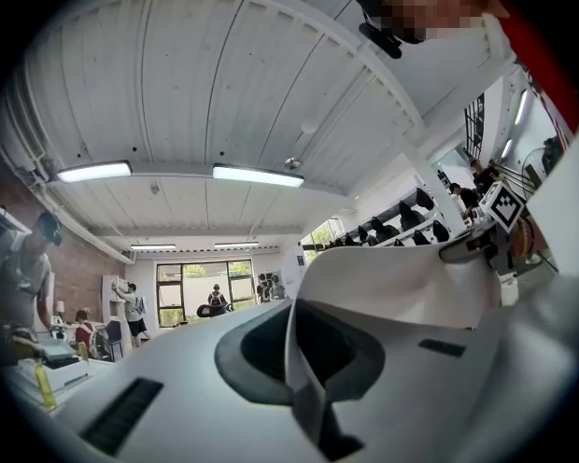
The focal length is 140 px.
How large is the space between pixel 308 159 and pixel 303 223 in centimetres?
231.3

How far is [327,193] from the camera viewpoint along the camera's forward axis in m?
2.553

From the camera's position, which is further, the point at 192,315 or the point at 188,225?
the point at 192,315

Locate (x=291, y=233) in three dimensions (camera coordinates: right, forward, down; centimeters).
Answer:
(6.9, 411.5, 6.8)

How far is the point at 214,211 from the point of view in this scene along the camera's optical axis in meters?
2.608

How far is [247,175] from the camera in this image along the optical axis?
5.184ft

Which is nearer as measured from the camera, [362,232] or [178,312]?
[362,232]

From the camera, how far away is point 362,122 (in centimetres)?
148.0

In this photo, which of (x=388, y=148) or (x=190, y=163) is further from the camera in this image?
(x=388, y=148)

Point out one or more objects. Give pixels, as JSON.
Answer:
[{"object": "tablecloth", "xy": [390, 284]}]

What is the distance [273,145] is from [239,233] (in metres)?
2.368

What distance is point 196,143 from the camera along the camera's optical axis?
1.326 metres

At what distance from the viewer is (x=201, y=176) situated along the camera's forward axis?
1.539 meters

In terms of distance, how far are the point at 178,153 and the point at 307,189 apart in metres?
1.970

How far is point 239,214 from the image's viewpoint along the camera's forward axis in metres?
2.930

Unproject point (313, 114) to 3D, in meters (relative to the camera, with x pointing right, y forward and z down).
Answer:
(0.272, 1.340, -1.362)

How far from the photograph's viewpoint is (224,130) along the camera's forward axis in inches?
51.29

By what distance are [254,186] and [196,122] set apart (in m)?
1.291
